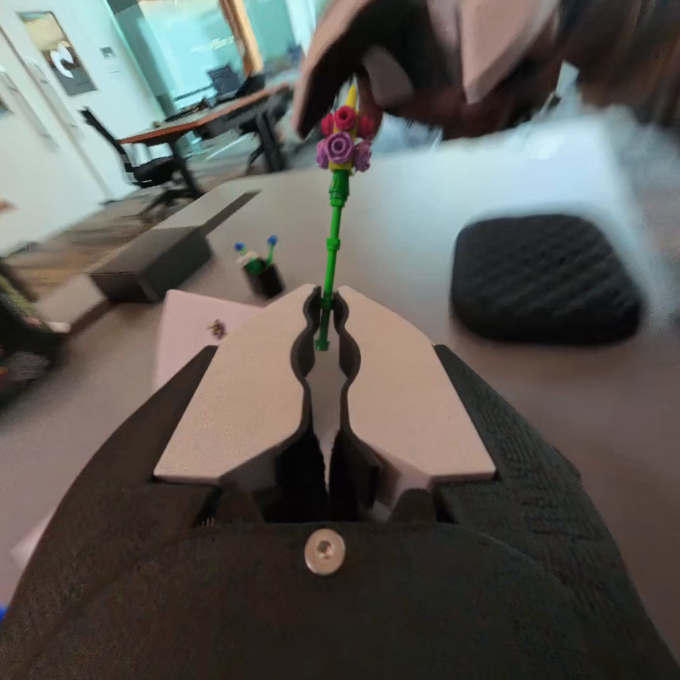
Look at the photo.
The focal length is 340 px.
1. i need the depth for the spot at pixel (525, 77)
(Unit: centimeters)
15.4 centimeters
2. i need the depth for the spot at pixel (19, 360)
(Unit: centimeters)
33.1 centimeters
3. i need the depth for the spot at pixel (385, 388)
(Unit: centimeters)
8.2 centimeters
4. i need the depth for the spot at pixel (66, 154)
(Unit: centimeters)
384.8 centimeters
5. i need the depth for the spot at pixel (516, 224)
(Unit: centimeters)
32.2 centimeters
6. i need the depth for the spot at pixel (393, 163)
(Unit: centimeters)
61.6 centimeters
